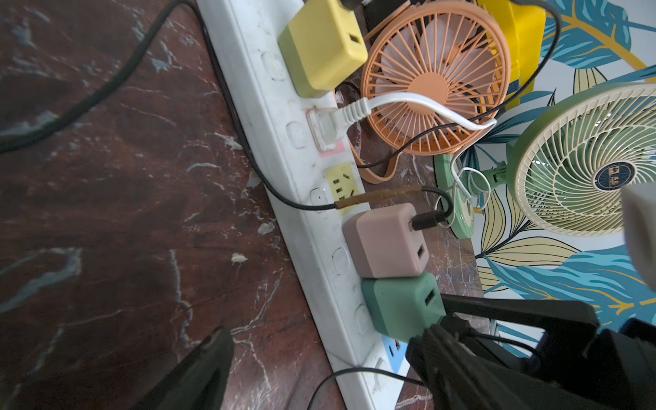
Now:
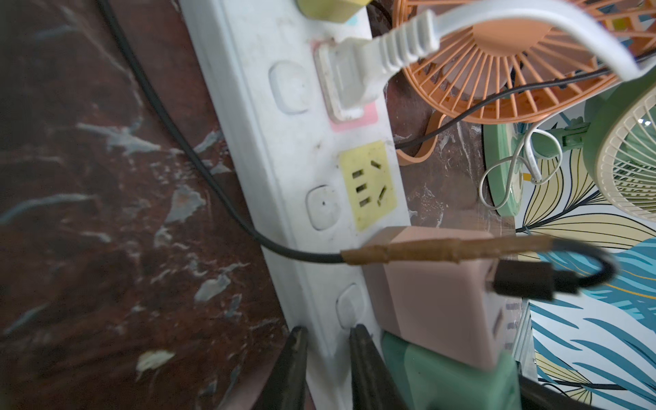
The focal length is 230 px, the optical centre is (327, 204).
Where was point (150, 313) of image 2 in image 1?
[238, 232]
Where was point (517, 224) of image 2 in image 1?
[475, 251]
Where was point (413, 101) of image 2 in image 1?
[379, 142]
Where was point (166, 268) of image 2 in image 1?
[245, 210]
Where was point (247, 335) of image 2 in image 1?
[282, 262]
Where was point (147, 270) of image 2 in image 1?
[237, 209]
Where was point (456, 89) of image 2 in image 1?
[402, 133]
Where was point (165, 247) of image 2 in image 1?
[245, 199]
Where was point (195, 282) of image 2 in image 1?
[258, 222]
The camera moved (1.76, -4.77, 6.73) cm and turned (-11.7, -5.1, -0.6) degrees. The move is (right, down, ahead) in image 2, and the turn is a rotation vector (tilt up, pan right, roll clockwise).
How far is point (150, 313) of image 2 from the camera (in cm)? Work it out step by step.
Same point in image 1: (238, 232)
Lens distortion: small
With the camera's turn undone = (238, 232) rotated by (11.7, 5.1, 0.6) degrees = (261, 184)
Parallax in y = 184 - 313 = -129 px
Pixels from centre = 184 - 204 = -20 px
Depth = (focal length * move down - pixels from centre * move ahead) / parallax = (230 * (-4.77) - (-20) * 6.73) / (-129) = (-1097.1 - (-134.6)) / (-129) = -962.5 / (-129) = 7.5 cm
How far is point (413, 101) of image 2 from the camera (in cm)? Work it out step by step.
Same point in image 1: (379, 142)
Lens distortion: small
With the camera's turn undone = (379, 142) rotated by (11.7, 5.1, 0.6) degrees = (407, 86)
Parallax in y = 86 - 101 = -15 px
Pixels from centre = 86 - 204 = -118 px
Depth = (focal length * move down - pixels from centre * move ahead) / parallax = (230 * (-4.77) - (-118) * 6.73) / (-15) = (-1097.1 - (-794.14)) / (-15) = -302.96 / (-15) = 20.2 cm
